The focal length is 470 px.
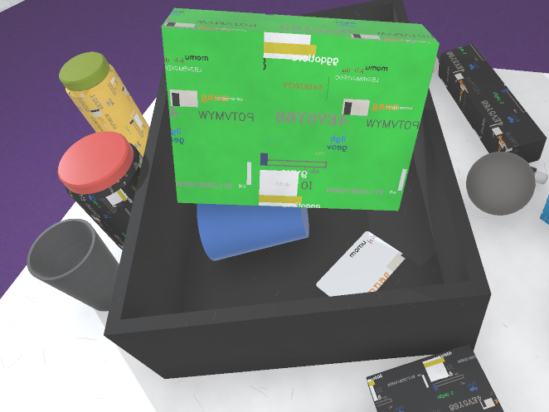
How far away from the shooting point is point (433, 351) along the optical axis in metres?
0.426

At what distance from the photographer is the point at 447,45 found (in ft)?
6.334

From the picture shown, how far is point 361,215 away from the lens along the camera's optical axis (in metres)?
0.536

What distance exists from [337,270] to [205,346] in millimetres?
165

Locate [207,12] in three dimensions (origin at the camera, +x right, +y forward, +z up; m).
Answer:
(-0.056, 0.402, 0.163)

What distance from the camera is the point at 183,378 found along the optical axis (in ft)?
1.559

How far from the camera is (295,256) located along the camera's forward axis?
0.524 metres

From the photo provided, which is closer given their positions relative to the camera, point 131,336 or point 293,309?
point 293,309

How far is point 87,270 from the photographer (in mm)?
474

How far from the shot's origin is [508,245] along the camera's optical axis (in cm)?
47.7

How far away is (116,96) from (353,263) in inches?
13.93

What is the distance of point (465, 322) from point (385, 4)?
391 mm

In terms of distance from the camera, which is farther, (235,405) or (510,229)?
(510,229)

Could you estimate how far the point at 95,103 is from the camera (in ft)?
1.909

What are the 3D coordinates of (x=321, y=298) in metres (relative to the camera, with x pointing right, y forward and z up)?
(0.036, 0.360, -0.071)

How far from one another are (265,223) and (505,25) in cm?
190.1
